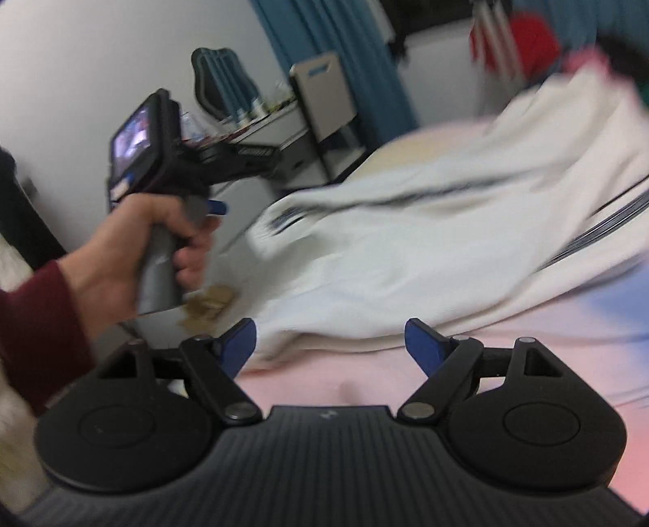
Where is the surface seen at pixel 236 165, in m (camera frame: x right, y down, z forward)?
(-0.087, -0.096, 0.280)

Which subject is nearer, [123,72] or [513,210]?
[513,210]

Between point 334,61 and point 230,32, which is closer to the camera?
point 334,61

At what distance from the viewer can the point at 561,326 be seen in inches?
7.87

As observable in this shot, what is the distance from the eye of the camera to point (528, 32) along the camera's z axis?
0.72 meters

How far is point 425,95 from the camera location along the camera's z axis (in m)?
1.56

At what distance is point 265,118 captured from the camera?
62.73 inches

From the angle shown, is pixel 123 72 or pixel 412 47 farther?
pixel 412 47

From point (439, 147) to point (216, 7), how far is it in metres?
1.92

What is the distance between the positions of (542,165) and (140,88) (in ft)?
5.71

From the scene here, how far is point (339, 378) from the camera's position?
0.892 feet

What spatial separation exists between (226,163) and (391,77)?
165.8 cm

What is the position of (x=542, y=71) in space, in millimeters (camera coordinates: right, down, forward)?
(947, -832, 866)

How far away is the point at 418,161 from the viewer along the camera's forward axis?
0.55 metres

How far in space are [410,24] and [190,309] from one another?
2.05 metres

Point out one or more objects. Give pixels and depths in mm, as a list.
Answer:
- pink sheet [366,390]: 251 mm

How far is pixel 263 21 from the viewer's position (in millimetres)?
1589

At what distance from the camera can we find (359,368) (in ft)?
0.89
